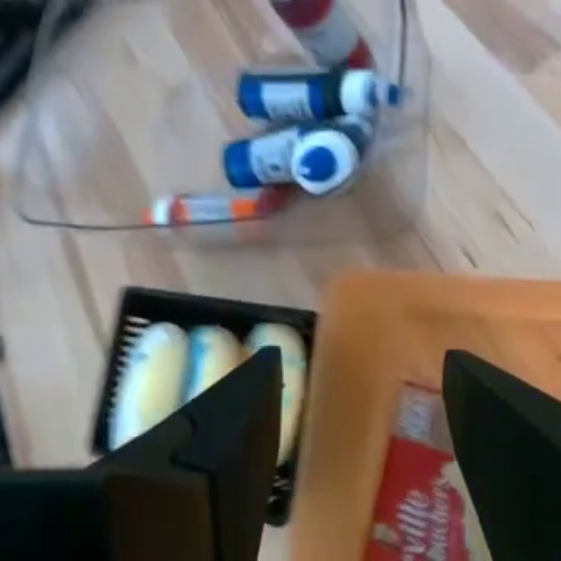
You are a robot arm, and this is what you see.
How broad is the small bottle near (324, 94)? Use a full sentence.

Measured across, the small bottle near (324, 94) comes to 3.0 centimeters.

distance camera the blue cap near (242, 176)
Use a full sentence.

The blue cap near (242, 176) sits 33.9 centimeters from the camera.

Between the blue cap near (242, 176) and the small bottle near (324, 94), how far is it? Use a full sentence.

The real-world distance between the small bottle near (324, 94) and the blue cap near (242, 176) is approximately 7.6 centimeters.

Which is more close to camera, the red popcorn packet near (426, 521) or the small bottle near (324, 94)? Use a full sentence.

The nearer to the camera, of the red popcorn packet near (426, 521) and the small bottle near (324, 94), is the red popcorn packet.

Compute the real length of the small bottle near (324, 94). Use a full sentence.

The maximum extent of the small bottle near (324, 94) is roughly 11.0 centimeters.

